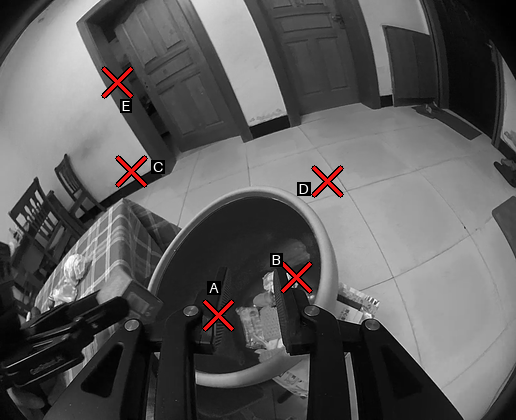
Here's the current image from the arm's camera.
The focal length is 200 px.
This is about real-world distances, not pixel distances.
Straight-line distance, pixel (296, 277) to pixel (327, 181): 30.4 inches.
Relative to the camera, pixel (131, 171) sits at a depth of 69.7 inches.
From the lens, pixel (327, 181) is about 40.1 inches away.
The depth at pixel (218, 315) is 3.2 inches.
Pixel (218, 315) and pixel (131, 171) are 85.9 inches apart.
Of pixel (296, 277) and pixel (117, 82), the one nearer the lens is pixel (296, 277).
